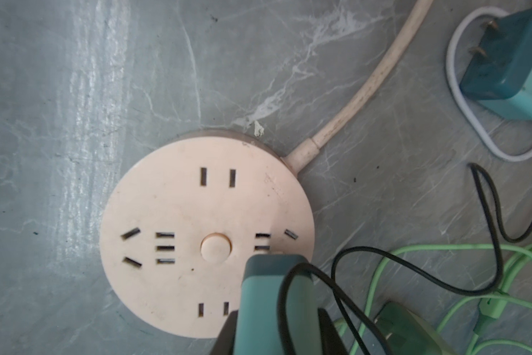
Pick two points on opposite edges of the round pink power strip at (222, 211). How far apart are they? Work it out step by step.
Physical span ≈ 9.7 cm
Endpoints: (119, 296), (283, 163)
Apparent span = sqrt((283 - 119)^2 + (296 - 163)^2) = 211 px
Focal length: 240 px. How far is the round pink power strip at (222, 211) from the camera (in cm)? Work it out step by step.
Depth = focal length * physical span / apparent span = 240 * 9.7 / 211 = 11.0 cm
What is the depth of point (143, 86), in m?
0.119
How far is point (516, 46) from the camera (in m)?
0.125
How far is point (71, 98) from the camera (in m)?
0.115
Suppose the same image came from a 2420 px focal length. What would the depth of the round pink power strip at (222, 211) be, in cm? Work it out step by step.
Depth = focal length * physical span / apparent span = 2420 * 9.7 / 211 = 111.3 cm
